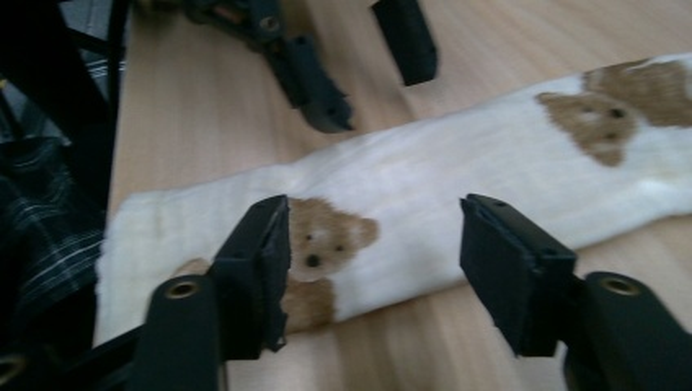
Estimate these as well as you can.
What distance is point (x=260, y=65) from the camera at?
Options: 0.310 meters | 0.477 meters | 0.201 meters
0.201 meters
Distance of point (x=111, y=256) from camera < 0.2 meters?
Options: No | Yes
Yes
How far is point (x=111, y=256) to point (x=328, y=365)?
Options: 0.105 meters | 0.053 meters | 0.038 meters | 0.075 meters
0.105 meters
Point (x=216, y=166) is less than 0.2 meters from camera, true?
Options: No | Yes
Yes
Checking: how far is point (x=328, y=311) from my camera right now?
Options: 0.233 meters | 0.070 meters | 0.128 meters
0.128 meters
